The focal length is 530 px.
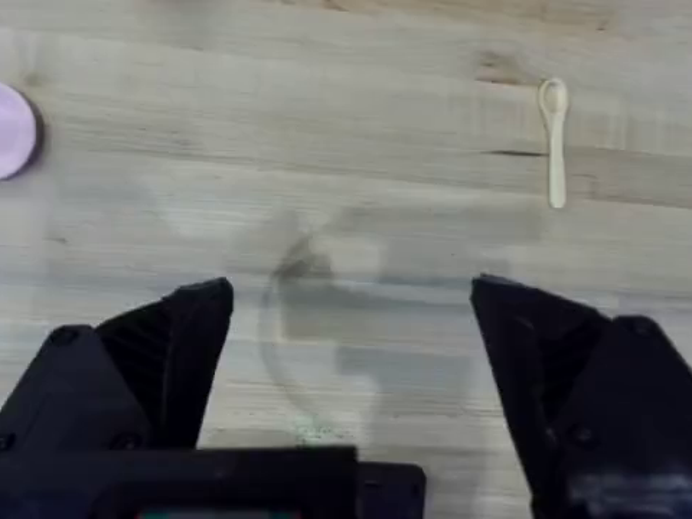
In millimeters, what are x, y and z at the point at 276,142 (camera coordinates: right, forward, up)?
(-58, 437, 98)

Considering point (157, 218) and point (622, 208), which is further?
point (622, 208)

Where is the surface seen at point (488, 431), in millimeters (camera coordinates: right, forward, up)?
(124, 463, -151)

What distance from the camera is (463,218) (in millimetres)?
452

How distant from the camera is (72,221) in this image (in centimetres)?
42.9

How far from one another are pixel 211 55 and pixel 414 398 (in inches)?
13.19

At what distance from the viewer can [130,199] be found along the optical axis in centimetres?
43.1

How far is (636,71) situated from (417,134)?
0.202 meters

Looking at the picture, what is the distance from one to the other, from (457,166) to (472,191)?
0.080 ft

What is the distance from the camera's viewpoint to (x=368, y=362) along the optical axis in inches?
17.81

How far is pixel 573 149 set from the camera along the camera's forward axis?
0.455 meters

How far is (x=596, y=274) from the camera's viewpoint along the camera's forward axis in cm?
46.3

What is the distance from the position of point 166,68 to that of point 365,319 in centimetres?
26.4

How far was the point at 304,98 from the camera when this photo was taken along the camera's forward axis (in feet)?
1.434

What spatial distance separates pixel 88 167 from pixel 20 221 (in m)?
0.069

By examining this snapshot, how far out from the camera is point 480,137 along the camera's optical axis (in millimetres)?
449

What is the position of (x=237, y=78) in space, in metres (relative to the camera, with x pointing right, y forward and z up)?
(-0.090, 0.432, 0.149)

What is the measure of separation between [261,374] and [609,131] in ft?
1.199

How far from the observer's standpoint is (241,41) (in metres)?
0.431
